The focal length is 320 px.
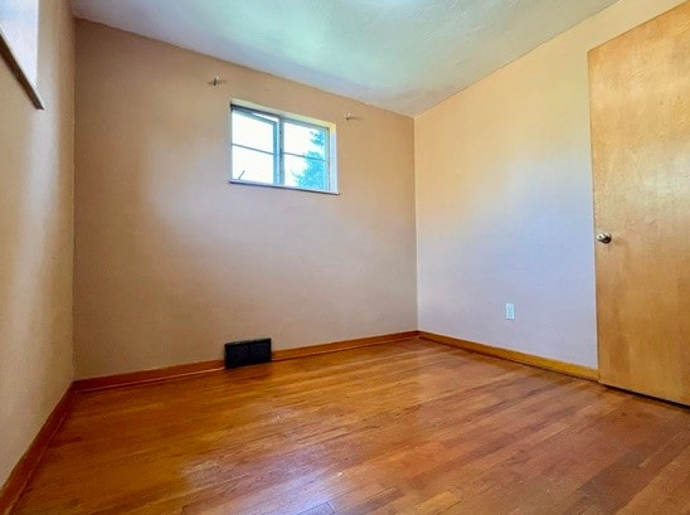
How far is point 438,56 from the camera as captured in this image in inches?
95.2

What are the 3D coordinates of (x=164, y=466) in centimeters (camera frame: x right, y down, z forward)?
(-67, 77, 119)

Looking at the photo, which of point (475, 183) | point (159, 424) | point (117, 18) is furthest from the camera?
point (475, 183)

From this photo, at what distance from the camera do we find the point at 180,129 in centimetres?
226

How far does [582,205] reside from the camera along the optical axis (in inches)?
82.5

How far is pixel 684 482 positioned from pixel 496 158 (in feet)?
7.22

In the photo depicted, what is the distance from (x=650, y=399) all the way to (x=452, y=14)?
2.51 m

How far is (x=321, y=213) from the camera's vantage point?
9.35 ft

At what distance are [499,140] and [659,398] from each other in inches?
77.3

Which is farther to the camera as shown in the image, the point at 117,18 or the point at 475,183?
the point at 475,183

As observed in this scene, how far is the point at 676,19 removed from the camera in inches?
65.1

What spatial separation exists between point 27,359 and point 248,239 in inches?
58.4

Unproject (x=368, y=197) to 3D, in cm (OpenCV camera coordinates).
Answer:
(23, -60, 313)

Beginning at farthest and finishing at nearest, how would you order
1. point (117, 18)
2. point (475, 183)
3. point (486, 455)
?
point (475, 183)
point (117, 18)
point (486, 455)

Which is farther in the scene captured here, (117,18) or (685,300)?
(117,18)

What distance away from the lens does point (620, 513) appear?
95cm

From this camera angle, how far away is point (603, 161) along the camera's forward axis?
76.6 inches

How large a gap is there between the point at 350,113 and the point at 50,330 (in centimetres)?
271

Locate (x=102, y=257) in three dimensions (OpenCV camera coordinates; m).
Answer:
(-1.54, 0.00, 2.03)

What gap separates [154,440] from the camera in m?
1.39

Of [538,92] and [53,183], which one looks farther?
[538,92]

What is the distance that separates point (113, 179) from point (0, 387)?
1503 millimetres

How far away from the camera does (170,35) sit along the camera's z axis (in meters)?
2.16
